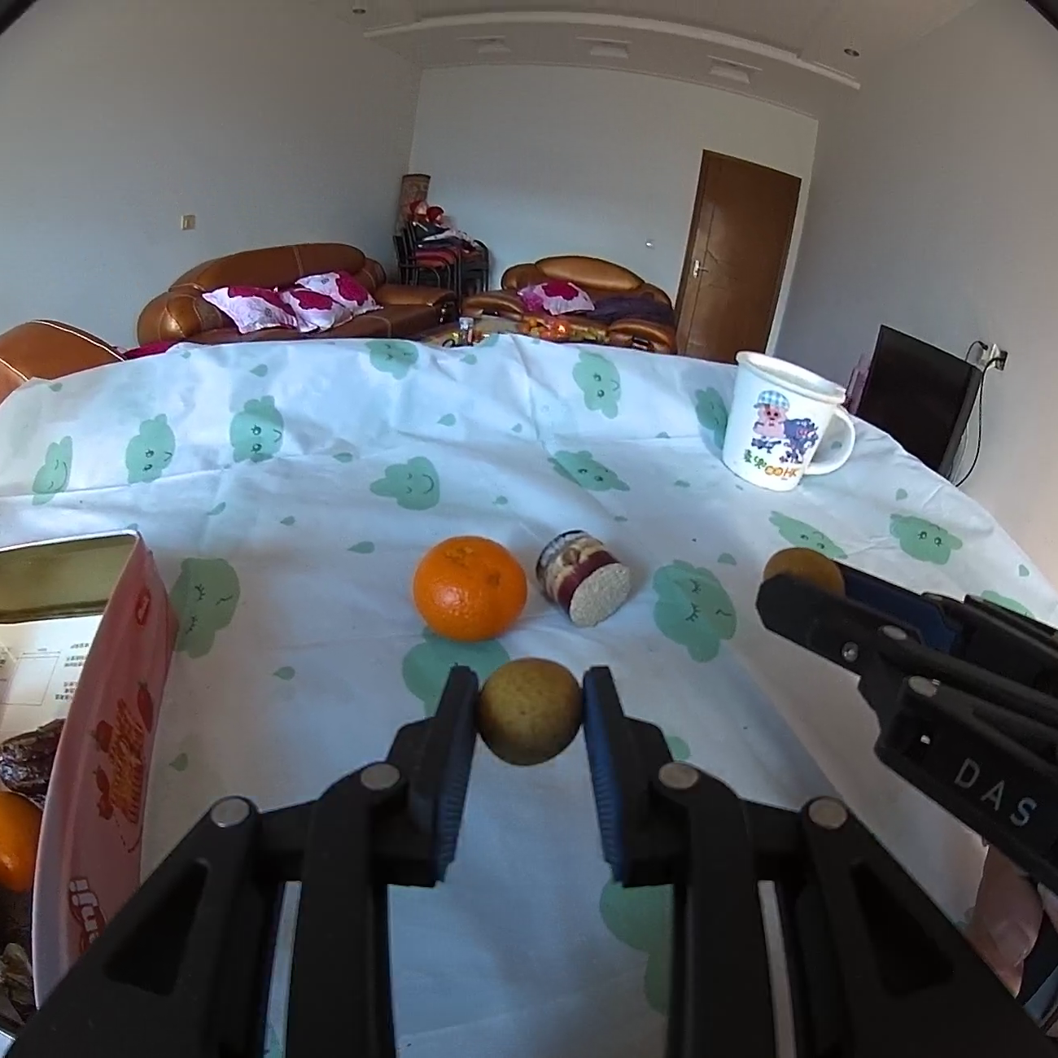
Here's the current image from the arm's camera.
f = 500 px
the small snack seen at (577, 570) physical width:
4.3 centimetres
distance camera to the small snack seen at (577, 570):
21.0 centimetres
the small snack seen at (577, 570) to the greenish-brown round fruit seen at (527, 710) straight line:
11.0 centimetres
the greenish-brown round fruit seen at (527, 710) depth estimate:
10.5 centimetres
